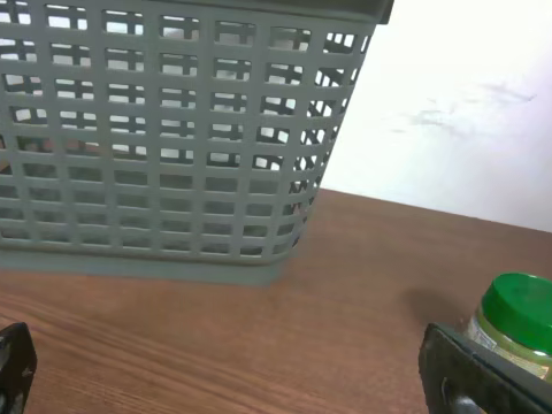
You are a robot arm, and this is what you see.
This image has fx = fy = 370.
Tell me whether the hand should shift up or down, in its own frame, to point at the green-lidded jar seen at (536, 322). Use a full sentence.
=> In the gripper frame, pointing straight at the green-lidded jar seen at (536, 322) requires the gripper to move down.
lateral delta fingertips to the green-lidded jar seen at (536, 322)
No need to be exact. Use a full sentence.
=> I need to move sideways to line up with the green-lidded jar seen at (536, 322), and the move is 21 cm to the right.
